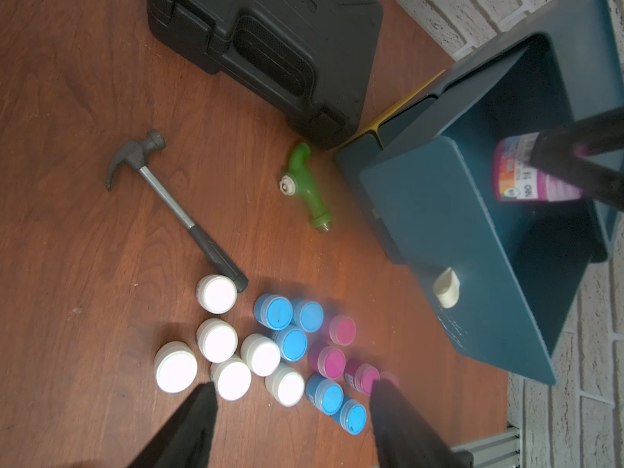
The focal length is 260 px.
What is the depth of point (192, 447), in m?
0.07
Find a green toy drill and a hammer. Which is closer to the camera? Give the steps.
Green toy drill: at (307, 186), depth ~ 31.7 cm
Hammer: at (178, 207), depth ~ 25.6 cm
Comparison: 25.6 < 31.7
Closer to the camera: hammer
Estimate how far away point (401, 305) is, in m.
0.42
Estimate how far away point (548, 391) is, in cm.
57.0
